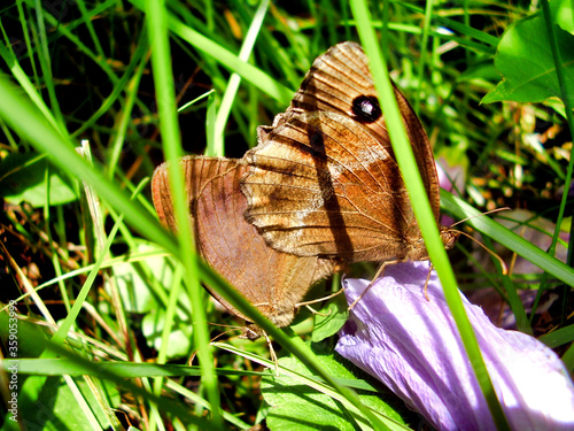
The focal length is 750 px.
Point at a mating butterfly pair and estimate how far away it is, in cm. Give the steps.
Location: (308, 192)
Opposite edges: (211, 266), (411, 112)
Size in the image = √((411 - 211)² + (266 - 112)²) = 252 px
True size ≈ 3.6 cm
Depth = focal length · true size / size in the image = 750 · 3.6 / 252 = 10.7 cm
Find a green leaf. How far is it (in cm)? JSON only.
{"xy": [331, 318], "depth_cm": 10.3}
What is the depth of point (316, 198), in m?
0.11
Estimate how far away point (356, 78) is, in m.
0.10
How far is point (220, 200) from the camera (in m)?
0.11
